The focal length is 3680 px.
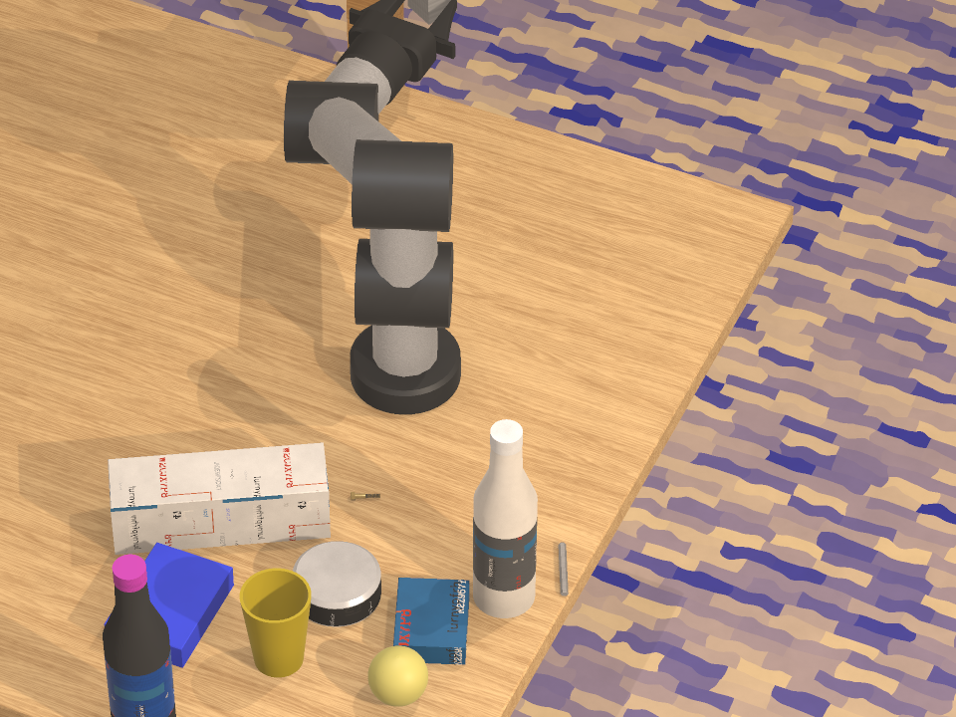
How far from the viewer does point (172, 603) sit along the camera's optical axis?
137.57 inches

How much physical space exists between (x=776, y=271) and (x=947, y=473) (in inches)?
16.30

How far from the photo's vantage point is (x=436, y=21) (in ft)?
12.888

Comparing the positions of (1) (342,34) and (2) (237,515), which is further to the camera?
(1) (342,34)

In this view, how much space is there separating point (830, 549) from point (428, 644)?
121.7 cm

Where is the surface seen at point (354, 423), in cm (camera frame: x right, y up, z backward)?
(-12.5, -6.6, -369.7)

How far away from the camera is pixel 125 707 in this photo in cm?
335.8

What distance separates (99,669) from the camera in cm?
347.5

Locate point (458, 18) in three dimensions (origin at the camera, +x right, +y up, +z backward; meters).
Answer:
(-0.028, 0.488, -5.276)

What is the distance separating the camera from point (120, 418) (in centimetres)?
370.0

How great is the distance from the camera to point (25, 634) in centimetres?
350.4

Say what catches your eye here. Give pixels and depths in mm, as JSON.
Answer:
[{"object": "bottle", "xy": [136, 647], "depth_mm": 3300}]

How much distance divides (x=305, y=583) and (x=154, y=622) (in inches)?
7.21

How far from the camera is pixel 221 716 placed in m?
3.437

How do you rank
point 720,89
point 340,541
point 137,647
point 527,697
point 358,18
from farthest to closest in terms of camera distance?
point 720,89, point 527,697, point 358,18, point 340,541, point 137,647

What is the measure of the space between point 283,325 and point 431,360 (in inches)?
7.26

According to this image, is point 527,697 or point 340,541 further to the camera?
point 527,697

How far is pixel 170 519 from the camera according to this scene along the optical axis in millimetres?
3545
